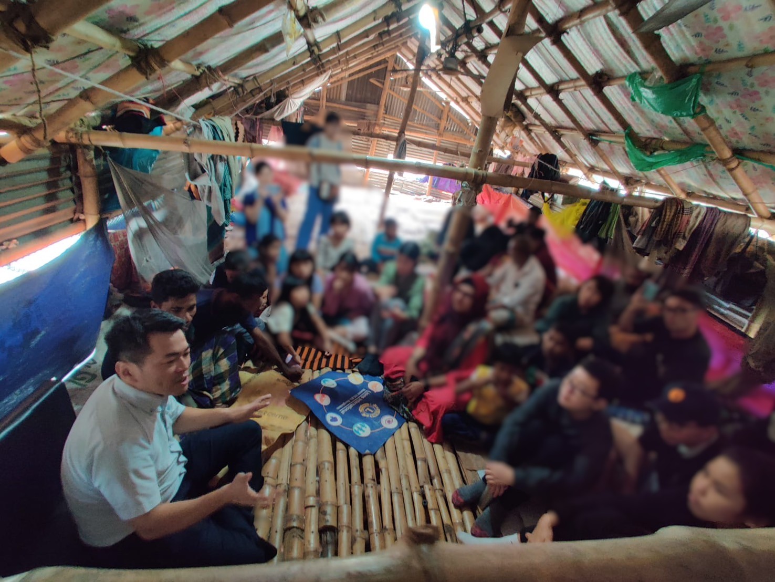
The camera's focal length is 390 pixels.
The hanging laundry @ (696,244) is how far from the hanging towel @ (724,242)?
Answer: about 0.16 m
